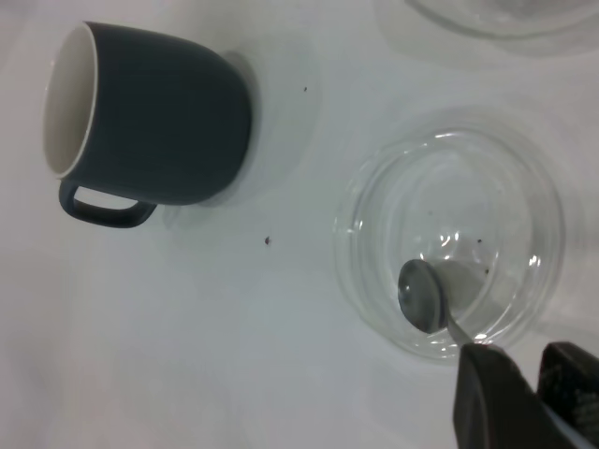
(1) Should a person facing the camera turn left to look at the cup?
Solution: no
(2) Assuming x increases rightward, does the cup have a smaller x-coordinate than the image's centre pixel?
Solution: yes
